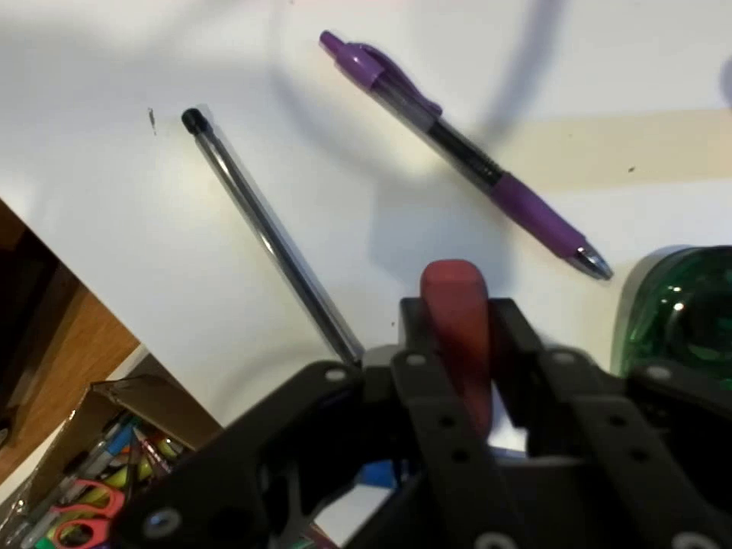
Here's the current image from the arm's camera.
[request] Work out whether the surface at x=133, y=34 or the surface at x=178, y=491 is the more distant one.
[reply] surface at x=133, y=34
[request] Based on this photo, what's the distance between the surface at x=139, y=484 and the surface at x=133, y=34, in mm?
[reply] 353
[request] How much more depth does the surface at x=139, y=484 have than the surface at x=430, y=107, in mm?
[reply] 227
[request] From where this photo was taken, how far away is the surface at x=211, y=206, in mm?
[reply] 218
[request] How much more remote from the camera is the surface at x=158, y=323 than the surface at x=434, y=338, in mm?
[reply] 72
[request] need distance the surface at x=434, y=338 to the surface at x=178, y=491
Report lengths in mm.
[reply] 74
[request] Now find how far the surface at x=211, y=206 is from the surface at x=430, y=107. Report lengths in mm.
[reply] 93
